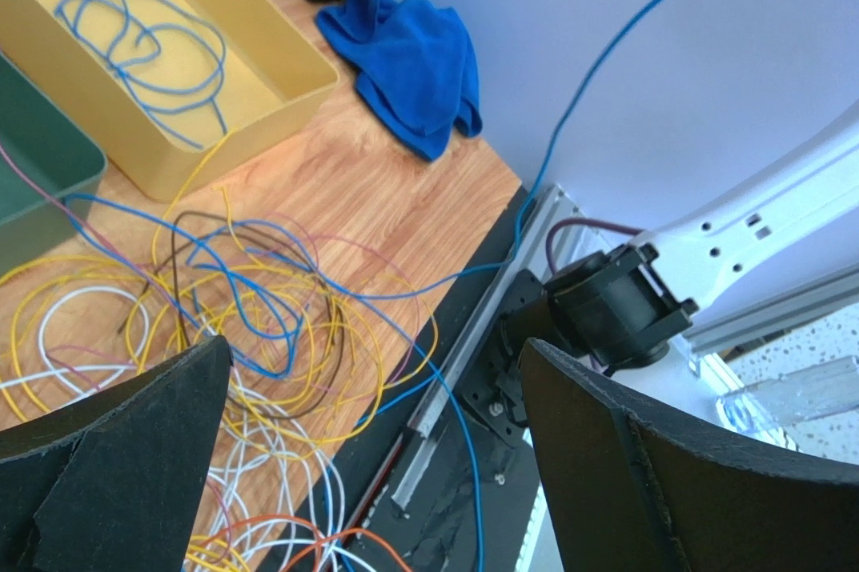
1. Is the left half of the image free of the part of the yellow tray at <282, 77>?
No.
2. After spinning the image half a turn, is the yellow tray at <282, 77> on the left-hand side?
No.
